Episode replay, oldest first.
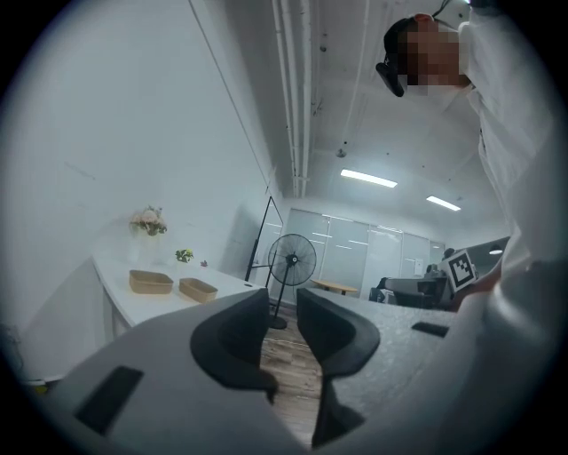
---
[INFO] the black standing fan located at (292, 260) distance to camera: 2.05 m
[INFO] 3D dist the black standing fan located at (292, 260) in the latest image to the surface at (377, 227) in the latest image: 2.97 m
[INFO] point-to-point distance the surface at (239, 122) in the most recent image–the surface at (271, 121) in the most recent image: 1.02 m
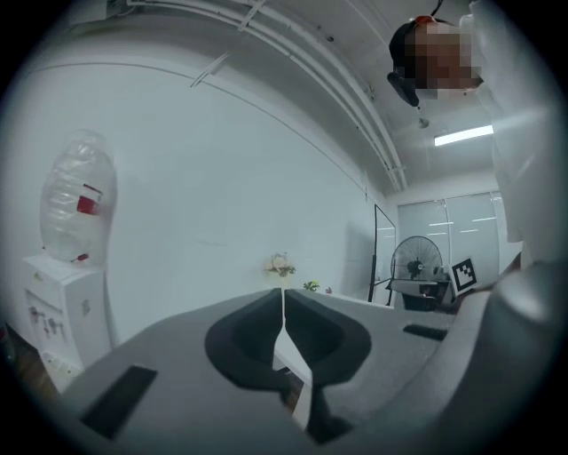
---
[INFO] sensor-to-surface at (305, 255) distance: 1.06 m
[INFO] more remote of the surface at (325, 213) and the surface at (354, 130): The surface at (354, 130)
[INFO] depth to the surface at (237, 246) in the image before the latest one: 1.74 m
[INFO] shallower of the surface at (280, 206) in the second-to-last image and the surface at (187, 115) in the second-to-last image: The surface at (187, 115) in the second-to-last image
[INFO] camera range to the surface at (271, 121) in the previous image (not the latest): 1.88 m
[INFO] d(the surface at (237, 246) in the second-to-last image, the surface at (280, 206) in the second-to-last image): 2.36 m
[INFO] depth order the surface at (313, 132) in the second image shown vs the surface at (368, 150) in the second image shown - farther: The surface at (368, 150) in the second image shown
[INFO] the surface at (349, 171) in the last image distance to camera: 1.77 m
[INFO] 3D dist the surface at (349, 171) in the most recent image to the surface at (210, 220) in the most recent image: 1.92 m
